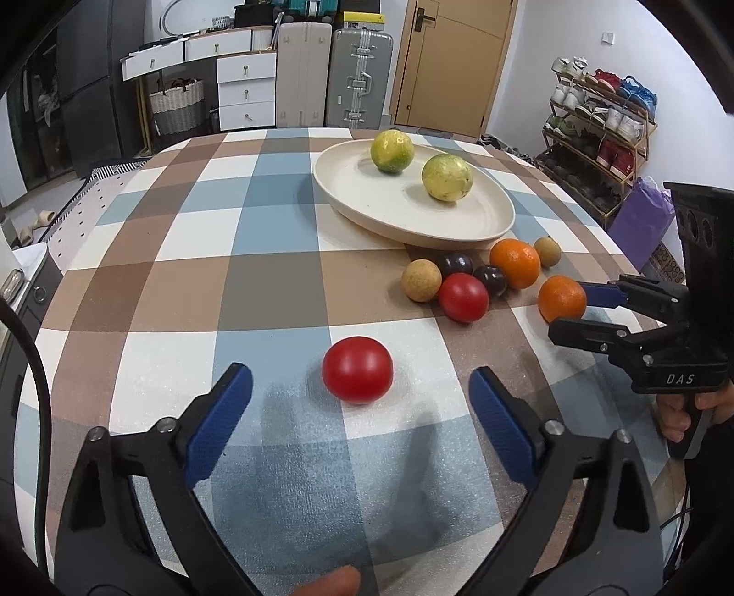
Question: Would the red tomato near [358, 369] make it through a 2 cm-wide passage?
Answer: no

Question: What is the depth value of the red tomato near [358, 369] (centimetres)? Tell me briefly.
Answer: Close to 13.0 cm.

